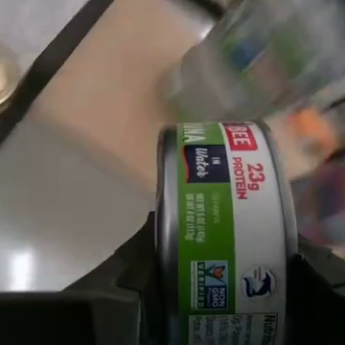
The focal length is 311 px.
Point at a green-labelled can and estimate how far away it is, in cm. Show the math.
Position in the image: (227, 235)
Opposite edges: (156, 233), (296, 233)
Span in pixels = 296 − 156 = 140 px
Real span ≈ 3.4 cm
Depth = focal length × real span / span in pixels = 311 × 3.4 / 140 = 7.6 cm
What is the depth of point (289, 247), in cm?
7.5
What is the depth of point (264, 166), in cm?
8.1
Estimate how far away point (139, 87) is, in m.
0.237
